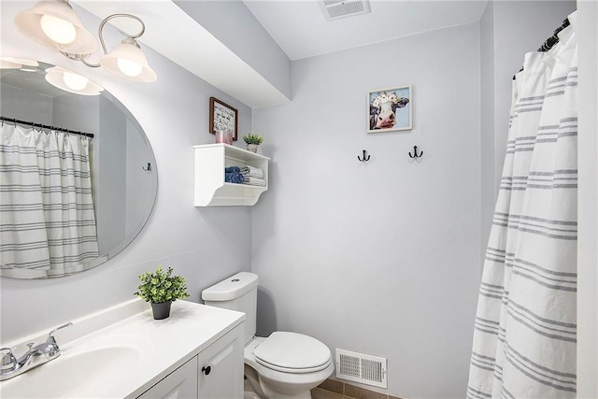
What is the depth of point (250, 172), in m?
1.803
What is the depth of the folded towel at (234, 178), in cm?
167.4
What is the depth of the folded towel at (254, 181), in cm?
181.2
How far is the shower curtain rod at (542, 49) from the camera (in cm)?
94.0
